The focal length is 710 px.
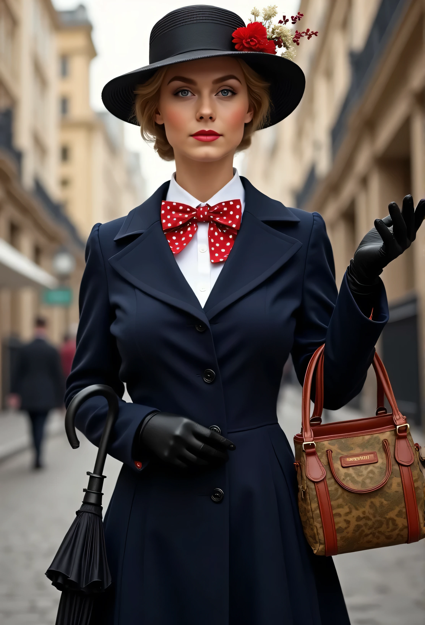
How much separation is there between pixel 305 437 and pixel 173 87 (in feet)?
3.36

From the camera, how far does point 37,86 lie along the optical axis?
1116 inches

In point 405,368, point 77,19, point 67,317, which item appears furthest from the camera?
point 77,19

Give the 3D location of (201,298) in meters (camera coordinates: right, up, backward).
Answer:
(-0.03, 0.04, -1.94)

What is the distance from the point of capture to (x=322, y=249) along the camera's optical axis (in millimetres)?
2008

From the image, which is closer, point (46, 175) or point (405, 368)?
point (405, 368)

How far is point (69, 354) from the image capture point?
45.1 feet

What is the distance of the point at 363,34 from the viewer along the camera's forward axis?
53.4 feet

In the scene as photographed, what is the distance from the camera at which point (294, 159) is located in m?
34.1

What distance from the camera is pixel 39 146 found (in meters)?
28.9

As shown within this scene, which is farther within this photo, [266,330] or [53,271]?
[53,271]

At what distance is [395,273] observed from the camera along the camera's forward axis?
526 inches

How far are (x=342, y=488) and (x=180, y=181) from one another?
1026 mm

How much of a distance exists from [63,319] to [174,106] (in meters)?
32.2

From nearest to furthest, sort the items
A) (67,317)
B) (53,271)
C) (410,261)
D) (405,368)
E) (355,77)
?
(405,368) → (410,261) → (355,77) → (53,271) → (67,317)

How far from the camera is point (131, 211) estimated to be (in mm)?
2256

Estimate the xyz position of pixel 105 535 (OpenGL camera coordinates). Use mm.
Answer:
(-284, -593, -1882)

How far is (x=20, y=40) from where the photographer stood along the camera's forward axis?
78.4 ft

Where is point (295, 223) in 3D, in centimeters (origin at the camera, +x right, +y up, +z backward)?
(24, 25, -202)

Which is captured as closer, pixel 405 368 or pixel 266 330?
pixel 266 330

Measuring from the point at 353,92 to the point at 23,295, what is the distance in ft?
38.6

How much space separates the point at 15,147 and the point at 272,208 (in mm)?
22406

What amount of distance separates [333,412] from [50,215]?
17286mm
